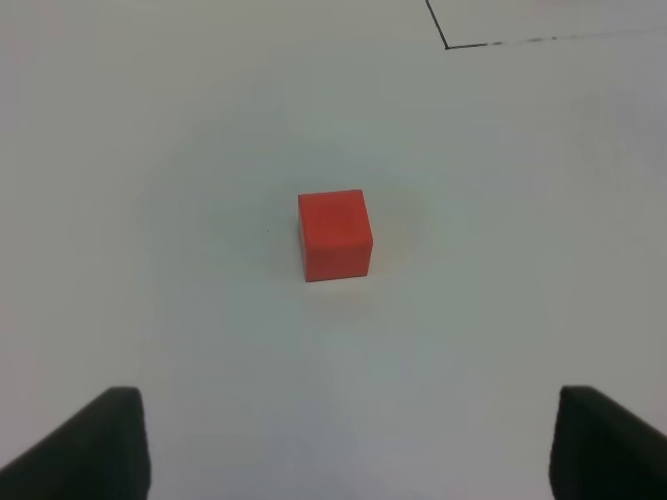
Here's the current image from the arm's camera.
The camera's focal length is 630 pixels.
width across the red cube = 1.6 inches
